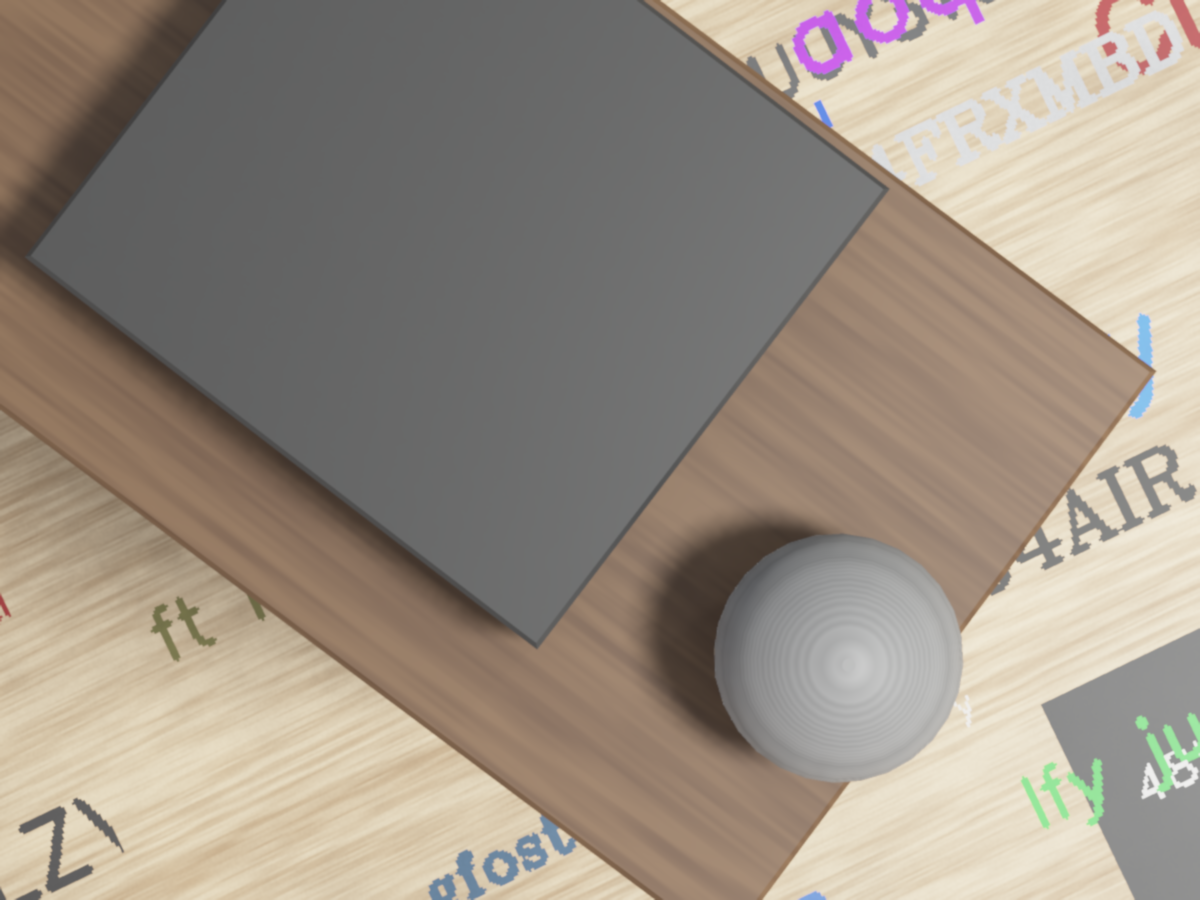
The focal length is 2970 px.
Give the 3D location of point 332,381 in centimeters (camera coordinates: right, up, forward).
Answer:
(-4.2, 1.1, 47.1)

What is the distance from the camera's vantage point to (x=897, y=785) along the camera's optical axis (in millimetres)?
814

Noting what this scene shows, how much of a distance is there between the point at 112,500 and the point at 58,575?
0.03 m

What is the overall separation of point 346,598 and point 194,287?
0.199ft

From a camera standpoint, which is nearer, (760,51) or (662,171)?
(662,171)

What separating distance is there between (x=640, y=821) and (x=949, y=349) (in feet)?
0.31

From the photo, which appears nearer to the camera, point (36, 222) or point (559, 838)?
point (36, 222)

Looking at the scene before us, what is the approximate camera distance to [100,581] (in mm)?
814

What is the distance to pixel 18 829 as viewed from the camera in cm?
81.4

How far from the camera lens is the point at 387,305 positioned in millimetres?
472

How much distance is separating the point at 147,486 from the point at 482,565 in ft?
0.21

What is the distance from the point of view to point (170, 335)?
47.1 centimetres

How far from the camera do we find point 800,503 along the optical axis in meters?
0.50

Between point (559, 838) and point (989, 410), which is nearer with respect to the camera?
point (989, 410)

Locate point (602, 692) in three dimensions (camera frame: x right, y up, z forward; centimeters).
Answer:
(0.0, -4.1, 49.7)

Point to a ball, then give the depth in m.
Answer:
[838,657], 0.457 m

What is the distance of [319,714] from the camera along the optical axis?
81.4 cm

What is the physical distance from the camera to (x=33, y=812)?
814 millimetres
